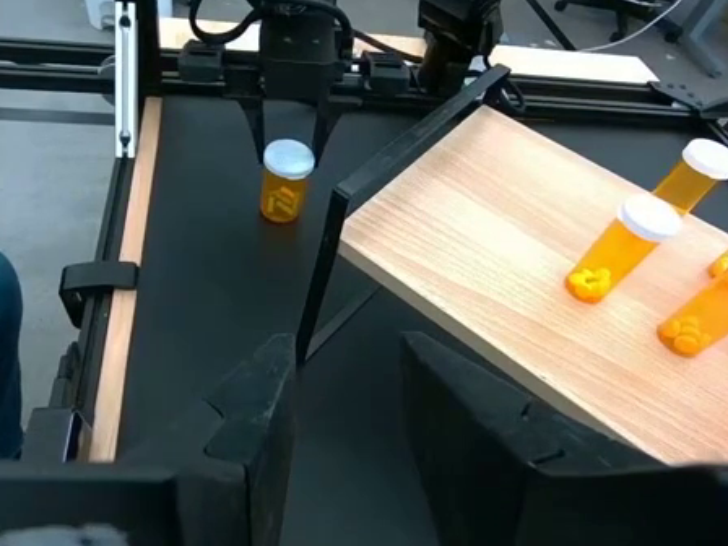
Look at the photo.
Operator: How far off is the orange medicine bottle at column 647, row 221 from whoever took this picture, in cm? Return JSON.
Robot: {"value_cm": 25.1}
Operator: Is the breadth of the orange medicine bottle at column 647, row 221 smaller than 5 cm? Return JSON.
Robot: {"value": true}
